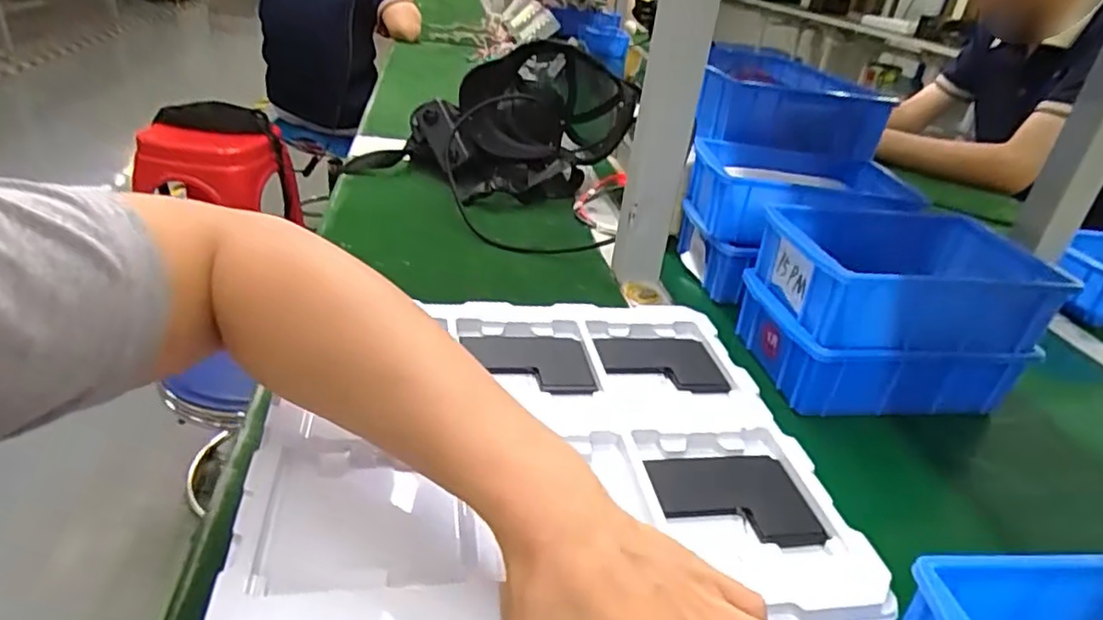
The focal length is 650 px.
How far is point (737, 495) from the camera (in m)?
0.373
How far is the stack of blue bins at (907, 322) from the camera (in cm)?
53.9
